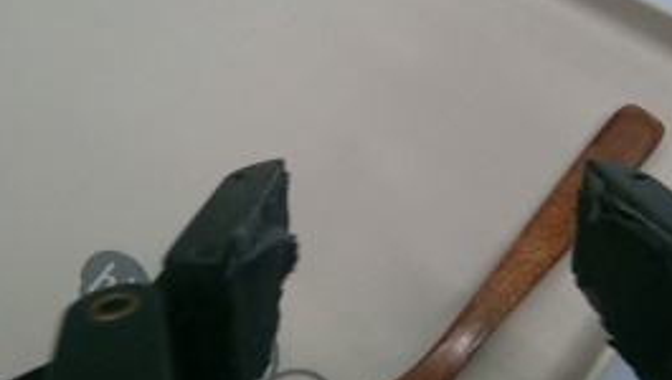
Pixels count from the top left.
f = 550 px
Query: How far off is the spot at pixel (3, 209) from whoever took this picture?
Result: 19.0 centimeters.
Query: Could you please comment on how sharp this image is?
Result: The image is somewhat soft and grainy, without crisp detail.
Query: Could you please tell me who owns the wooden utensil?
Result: I can't tell who owns it from the photo.
Query: Estimate the true distance between the wooden spoon near (510, 285) and the spot at pixel (239, 158).
Result: 9.5 centimeters.
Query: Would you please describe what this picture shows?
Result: A long brown wooden utensil, only partly in view, lies on a pale surface, with two dark, rough-edged gripper fingers in the foreground and part of a grey round logo at the lower left.
